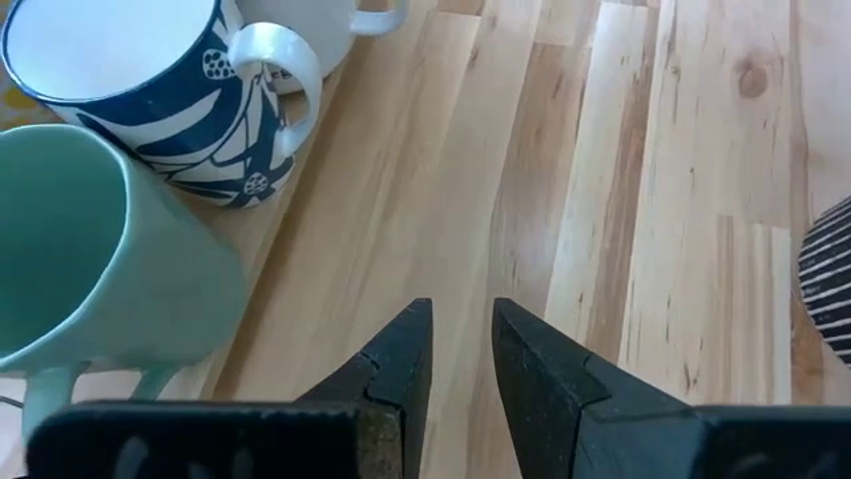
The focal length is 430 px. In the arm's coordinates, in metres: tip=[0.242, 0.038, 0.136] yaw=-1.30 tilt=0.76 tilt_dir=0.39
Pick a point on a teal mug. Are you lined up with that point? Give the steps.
Teal mug: at (92, 253)
Going straight down, the gripper lands at: (476, 380)
Offset right in the picture ≈ -0.180 m
Offset up in the picture ≈ 0.051 m
Picture right, in the arm's axes = (cos(yaw), sin(yaw)) = (cos(-1.30), sin(-1.30)) = (0.267, -0.964)
Picture up, in the arm's axes = (-sin(yaw), cos(yaw)) = (0.964, 0.267)
Move = offset right × picture right + offset up × picture up = -0.180 × (0.267, -0.964) + 0.051 × (0.964, 0.267) = (0.001, 0.187) m
New position = tip + move = (0.242, 0.038) + (0.001, 0.187) = (0.243, 0.225) m
Distance to move = √(0.001² + 0.187²) = 0.187 m
Lined up (within 0.02 m)? 0.187 ≥ 0.02, so no
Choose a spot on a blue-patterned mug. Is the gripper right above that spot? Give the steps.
Blue-patterned mug: at (146, 80)
Going straight down, the gripper lands at: (476, 380)
Offset right in the picture ≈ -0.108 m
Offset up in the picture ≈ 0.085 m
Picture right, in the arm's axes = (cos(yaw), sin(yaw)) = (cos(-1.30), sin(-1.30)) = (0.267, -0.964)
Picture up, in the arm's axes = (-sin(yaw), cos(yaw)) = (0.964, 0.267)
Move = offset right × picture right + offset up × picture up = -0.108 × (0.267, -0.964) + 0.085 × (0.964, 0.267) = (0.053, 0.127) m
New position = tip + move = (0.242, 0.038) + (0.053, 0.127) = (0.295, 0.165) m
Distance to move = √(0.053² + 0.127²) = 0.138 m
Lined up (within 0.02 m)? 0.138 ≥ 0.02, so no
